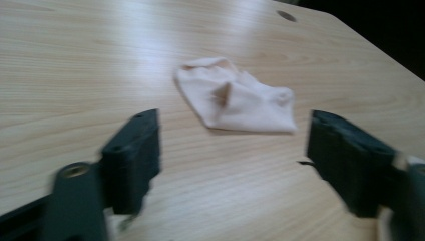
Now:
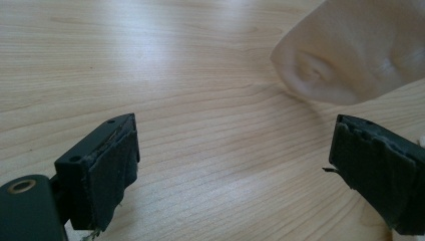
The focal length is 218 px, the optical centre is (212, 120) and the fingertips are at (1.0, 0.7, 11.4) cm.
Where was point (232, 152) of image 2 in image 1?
[242, 158]
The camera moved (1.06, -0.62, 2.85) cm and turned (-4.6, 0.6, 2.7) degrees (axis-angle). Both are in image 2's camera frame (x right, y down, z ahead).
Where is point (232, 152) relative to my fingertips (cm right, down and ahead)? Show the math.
Match in image 1: (242, 158)
Lens distortion: small
Corrected for the turn = (242, 158) rotated by (4.6, -0.6, -2.7) degrees = (241, 139)
Parallax in y = 139 - 152 = -13 px
Pixels from centre = 139 - 120 = 19 px
Depth = (focal length * move down - pixels from centre * move ahead) / parallax = (218 * (-0.62) - 19 * 2.85) / (-13) = (-135.16 - 54.15) / (-13) = -189.31 / (-13) = 14.6 cm
Right of the camera = (x - centre x) * depth / focal length = (232 - 212) * 14.6 / 218 = 1.3 cm
Down from the camera = (y - centre y) * depth / focal length = (152 - 120) * 14.6 / 218 = 2.1 cm
Offset = (right, down, depth) - fingertips = (1.3, 2.1, 14.6) - (1.0, 0.7, 11.4) = (0.3, 1.4, 3.2) cm
Between the fingers? no
